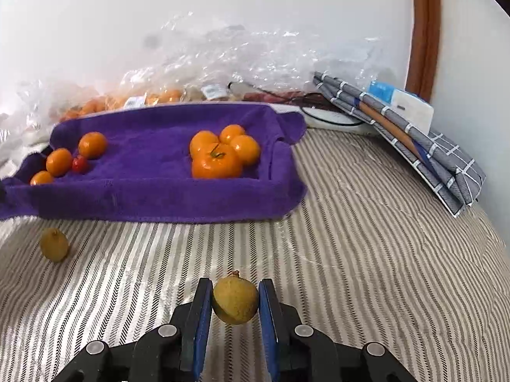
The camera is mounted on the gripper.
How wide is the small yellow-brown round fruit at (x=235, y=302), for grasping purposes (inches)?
0.9 inches
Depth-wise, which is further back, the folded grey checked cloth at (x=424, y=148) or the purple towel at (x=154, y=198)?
The folded grey checked cloth
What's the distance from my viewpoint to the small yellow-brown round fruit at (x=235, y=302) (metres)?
0.102 metres
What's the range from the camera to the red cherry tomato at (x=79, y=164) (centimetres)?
24.1 centimetres
